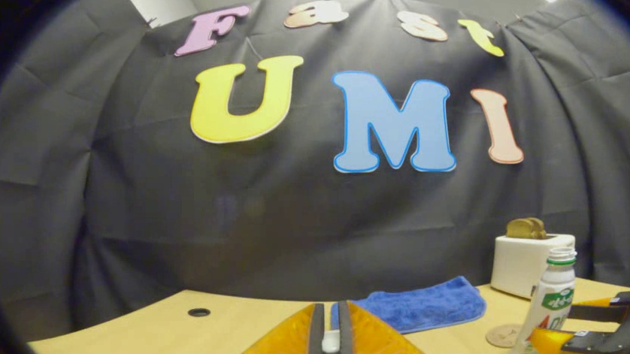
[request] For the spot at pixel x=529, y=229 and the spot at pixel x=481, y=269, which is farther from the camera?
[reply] Probably the spot at pixel x=481, y=269.
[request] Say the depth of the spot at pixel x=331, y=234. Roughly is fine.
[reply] 24 inches from the camera.
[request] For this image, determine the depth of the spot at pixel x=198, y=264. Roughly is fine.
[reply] About 23 inches from the camera.
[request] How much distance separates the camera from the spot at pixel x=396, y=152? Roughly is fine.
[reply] Depth: 24 inches.
